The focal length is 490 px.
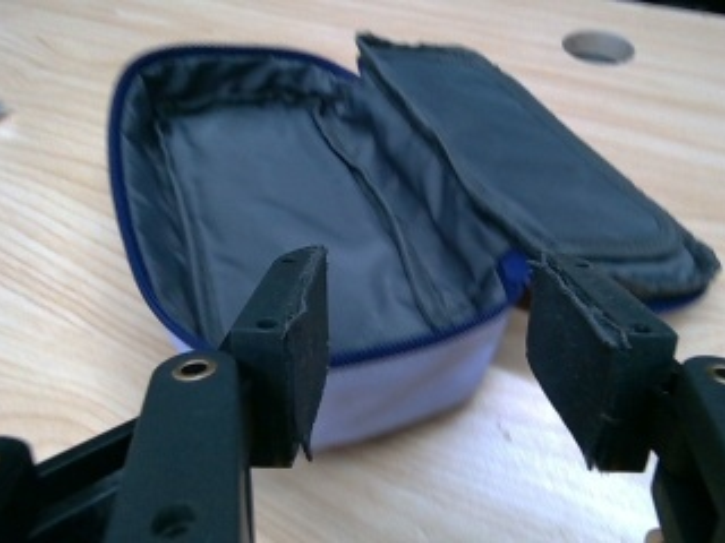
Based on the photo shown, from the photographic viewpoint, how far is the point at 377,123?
25.4 centimetres

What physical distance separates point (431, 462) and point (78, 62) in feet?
1.169

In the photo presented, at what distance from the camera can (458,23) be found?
0.361 meters

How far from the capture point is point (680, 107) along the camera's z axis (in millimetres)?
284

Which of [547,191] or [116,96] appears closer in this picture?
[547,191]

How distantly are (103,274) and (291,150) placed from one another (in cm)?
11.2

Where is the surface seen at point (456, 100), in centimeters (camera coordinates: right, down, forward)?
(4.8, -8.8, 24.9)

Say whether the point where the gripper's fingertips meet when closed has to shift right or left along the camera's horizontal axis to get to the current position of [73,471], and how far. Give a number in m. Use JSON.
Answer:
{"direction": "left", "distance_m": 0.051}

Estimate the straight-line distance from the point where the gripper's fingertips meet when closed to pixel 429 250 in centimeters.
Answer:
10.7

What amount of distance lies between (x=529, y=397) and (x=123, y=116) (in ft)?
0.717

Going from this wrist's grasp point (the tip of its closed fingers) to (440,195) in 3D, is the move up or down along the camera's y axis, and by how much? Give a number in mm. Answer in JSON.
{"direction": "up", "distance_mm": 39}

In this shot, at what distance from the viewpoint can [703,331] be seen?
0.626 feet

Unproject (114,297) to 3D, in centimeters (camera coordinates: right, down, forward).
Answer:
(-10.9, 1.1, 22.3)

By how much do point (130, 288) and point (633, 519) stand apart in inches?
8.50

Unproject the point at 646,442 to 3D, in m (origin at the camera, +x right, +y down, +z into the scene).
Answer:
(0.043, 0.026, 0.072)

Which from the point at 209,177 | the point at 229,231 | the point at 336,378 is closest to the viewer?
the point at 336,378

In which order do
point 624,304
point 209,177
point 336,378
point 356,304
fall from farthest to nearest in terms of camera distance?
point 209,177 → point 356,304 → point 336,378 → point 624,304

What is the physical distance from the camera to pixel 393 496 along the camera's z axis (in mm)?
162

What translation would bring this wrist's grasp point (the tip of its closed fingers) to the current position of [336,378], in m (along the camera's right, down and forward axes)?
(-0.022, 0.024, 0.027)

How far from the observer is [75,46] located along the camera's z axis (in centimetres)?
36.5

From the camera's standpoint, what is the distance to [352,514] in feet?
0.524

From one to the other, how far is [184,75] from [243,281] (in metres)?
0.136

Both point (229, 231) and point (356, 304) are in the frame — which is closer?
point (356, 304)

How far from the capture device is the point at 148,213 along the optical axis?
0.706 ft

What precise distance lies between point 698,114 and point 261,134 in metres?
0.256

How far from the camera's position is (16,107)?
0.319 m

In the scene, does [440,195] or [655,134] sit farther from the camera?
[655,134]
